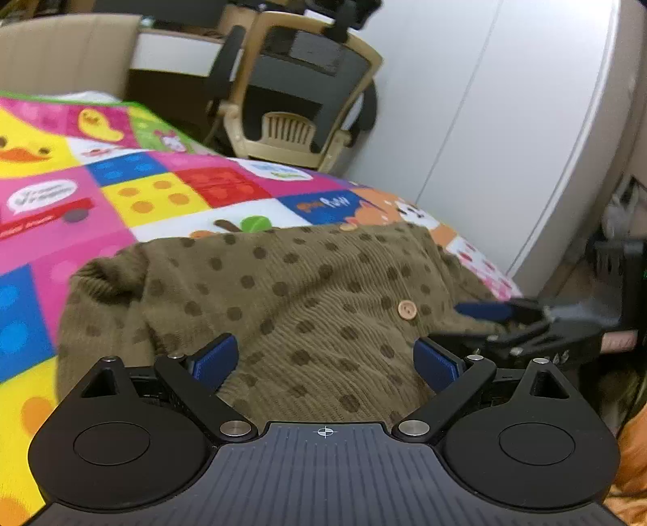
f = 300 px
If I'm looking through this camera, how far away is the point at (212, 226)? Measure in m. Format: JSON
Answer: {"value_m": 0.244}
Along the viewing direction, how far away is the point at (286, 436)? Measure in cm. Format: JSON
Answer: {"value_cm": 5.8}
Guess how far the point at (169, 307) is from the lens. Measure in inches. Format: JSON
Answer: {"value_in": 5.8}
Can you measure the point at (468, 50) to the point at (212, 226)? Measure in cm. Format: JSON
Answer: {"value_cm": 90.2}
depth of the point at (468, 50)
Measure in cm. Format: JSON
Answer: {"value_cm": 66.0}
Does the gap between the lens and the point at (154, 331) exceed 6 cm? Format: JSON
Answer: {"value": true}
